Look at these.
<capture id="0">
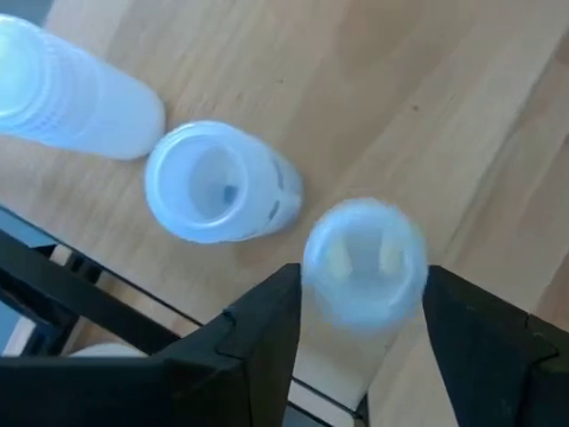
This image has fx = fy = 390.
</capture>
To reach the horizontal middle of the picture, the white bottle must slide right.
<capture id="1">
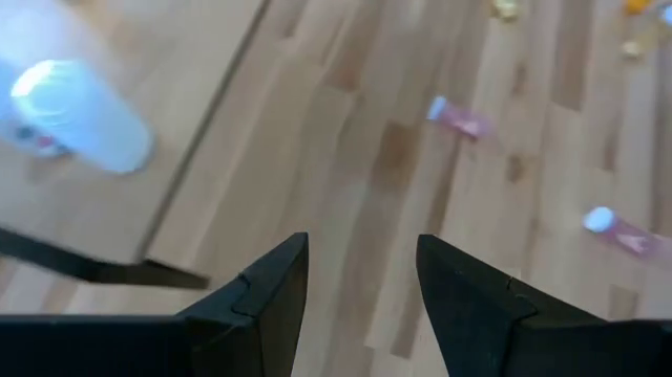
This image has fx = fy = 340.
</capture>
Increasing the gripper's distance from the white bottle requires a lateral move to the right.
